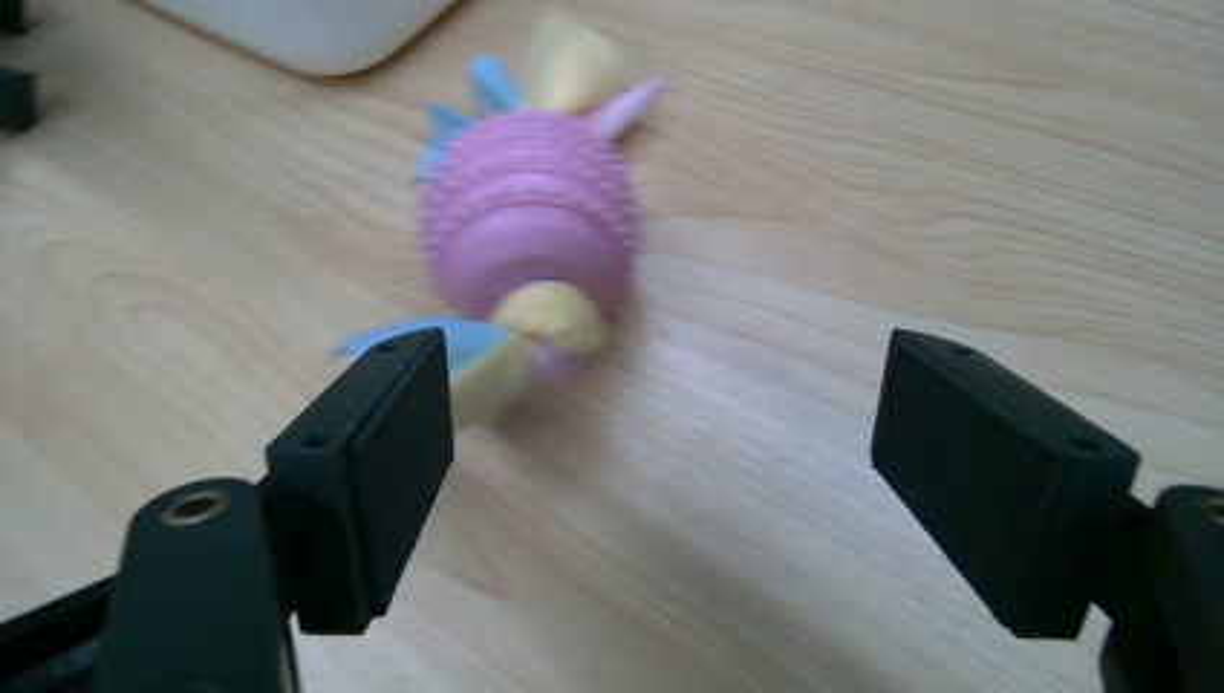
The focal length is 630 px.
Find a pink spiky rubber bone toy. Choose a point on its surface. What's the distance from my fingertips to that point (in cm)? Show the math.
Where the fingertips would meet: pixel (660, 382), depth ≈ 11.2 cm
Pink spiky rubber bone toy: pixel (529, 223), depth ≈ 13.5 cm
Ahead = object depth − fingertip depth = 13.5 − 11.2 = 2.3 cm
Right of the fingertips ≈ -2.6 cm
Down from the fingertips ≈ -3.3 cm
Distance = √(ahead² + right² + down²) = √(2.3² + (-2.6)² + (-3.3)²) = 4.8 cm
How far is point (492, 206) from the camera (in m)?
0.136
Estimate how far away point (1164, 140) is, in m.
0.196
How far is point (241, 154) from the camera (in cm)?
22.9
